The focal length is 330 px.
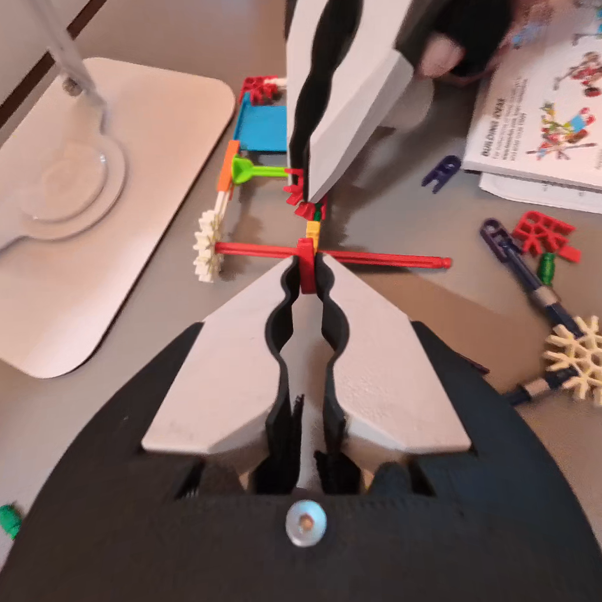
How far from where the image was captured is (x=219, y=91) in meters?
0.24

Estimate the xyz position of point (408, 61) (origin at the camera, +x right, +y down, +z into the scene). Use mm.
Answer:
(38, -84, 113)

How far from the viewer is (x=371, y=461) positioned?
0.07 metres

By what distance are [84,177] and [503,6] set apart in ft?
0.80

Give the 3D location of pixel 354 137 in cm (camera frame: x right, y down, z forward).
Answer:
(2.2, -6.6, 13.1)

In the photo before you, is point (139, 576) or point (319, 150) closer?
point (139, 576)

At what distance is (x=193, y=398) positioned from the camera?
0.07 m

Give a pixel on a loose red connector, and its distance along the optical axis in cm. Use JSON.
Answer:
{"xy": [542, 233], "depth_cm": 16.3}

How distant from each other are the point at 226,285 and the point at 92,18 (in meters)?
0.30

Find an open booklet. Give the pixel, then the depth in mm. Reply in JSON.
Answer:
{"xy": [597, 112], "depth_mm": 160}

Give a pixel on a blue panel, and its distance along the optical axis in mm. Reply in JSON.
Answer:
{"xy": [262, 129], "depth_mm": 210}

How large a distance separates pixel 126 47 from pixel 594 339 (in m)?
0.38

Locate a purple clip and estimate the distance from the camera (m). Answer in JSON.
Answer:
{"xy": [441, 172], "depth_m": 0.185}

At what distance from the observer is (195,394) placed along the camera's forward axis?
7.5 cm

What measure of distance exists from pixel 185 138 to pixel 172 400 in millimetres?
210

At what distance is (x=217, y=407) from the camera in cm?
7.2

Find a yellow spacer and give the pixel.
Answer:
(313, 229)

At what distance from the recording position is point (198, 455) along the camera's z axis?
6.4cm

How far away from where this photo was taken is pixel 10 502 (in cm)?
17.5

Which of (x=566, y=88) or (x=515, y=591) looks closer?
(x=515, y=591)

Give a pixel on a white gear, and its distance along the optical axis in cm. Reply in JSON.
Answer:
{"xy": [208, 252], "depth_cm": 17.5}

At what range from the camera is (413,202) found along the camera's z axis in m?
0.19

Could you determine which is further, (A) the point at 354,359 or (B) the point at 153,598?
(A) the point at 354,359
